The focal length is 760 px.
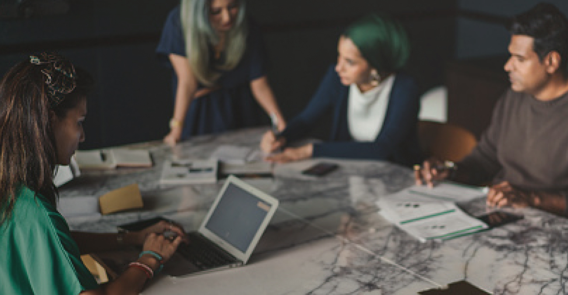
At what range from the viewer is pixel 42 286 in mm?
1766

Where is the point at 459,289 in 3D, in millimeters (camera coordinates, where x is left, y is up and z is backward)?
(-459, -370, -1975)

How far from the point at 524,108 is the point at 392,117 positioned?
637 mm

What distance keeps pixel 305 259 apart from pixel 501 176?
1.16 metres

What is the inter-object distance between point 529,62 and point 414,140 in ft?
2.75

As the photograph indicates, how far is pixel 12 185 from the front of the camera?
1.76 m

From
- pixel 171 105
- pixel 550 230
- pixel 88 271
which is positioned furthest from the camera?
pixel 171 105

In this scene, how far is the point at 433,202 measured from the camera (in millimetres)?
2615

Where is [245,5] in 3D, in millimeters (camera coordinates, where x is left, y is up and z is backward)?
(240, 894, -4742)

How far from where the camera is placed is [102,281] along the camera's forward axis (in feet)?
7.26

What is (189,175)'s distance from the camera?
2.91 metres

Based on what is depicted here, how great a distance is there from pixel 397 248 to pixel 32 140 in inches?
43.4

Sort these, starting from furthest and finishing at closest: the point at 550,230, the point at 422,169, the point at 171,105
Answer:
the point at 171,105, the point at 422,169, the point at 550,230

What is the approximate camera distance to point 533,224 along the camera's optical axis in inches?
95.8

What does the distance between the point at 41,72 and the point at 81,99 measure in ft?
0.49

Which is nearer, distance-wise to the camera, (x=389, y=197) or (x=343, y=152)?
(x=389, y=197)

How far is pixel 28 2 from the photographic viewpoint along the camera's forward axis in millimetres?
3463

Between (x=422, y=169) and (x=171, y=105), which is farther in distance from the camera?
(x=171, y=105)

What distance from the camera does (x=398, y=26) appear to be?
3.38 m

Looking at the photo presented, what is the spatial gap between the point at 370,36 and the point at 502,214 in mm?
1100

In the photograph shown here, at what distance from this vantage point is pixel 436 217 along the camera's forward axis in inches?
97.7

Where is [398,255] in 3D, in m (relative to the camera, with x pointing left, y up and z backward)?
(-0.33, -0.31, -2.21)
